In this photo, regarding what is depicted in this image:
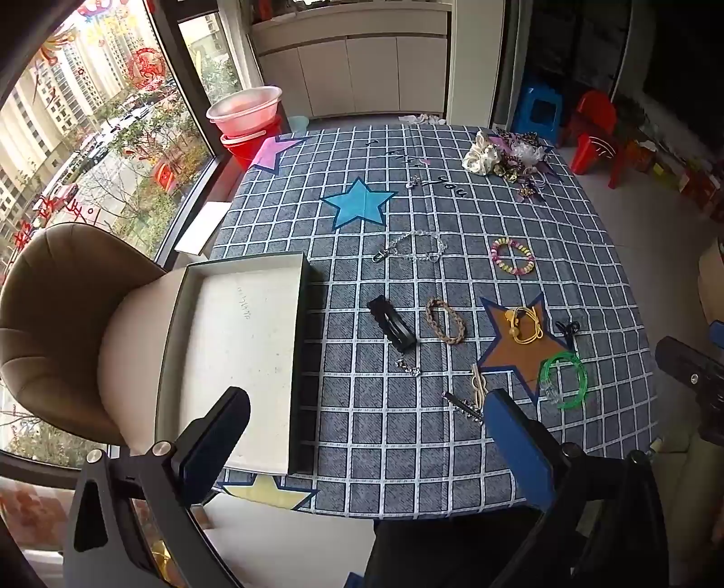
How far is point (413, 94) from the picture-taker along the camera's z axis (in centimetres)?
136.9

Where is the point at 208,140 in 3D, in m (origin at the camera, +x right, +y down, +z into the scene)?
(-0.887, -0.953, 1.186)

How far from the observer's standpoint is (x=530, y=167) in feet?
1.518

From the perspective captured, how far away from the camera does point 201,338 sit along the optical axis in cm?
36.9

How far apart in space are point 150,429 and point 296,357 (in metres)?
0.440

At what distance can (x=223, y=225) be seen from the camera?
471 millimetres

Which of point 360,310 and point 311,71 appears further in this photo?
point 311,71

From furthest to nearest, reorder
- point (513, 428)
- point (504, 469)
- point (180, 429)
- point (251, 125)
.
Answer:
point (251, 125) → point (180, 429) → point (504, 469) → point (513, 428)

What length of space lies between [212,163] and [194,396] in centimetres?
148.6

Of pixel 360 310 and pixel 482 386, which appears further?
pixel 360 310

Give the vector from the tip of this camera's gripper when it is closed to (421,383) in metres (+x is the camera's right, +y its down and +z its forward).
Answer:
(0.068, 0.054, 0.191)

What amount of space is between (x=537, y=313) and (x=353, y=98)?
1.765m

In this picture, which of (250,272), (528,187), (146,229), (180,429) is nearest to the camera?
(180,429)

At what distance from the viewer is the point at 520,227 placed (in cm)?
40.9

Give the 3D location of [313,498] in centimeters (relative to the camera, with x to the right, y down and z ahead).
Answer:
(-6.0, 22.1, 26.9)

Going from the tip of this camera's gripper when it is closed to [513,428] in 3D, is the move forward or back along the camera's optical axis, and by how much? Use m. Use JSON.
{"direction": "back", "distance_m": 0.051}

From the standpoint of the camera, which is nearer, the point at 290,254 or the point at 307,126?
the point at 290,254

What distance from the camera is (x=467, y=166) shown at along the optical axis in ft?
1.558

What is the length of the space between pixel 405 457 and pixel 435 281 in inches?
9.25

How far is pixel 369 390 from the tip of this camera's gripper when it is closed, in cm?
20.4

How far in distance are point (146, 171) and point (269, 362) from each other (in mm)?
1164

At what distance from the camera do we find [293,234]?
0.440 meters

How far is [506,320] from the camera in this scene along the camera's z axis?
345mm

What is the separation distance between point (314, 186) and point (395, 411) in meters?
0.417

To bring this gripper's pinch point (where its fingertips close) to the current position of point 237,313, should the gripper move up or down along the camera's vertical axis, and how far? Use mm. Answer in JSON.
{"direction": "up", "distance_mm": 29}

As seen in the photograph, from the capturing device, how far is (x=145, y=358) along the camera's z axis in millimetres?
501

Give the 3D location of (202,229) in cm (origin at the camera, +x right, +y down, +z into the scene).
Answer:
(-69.2, -33.9, 100.7)
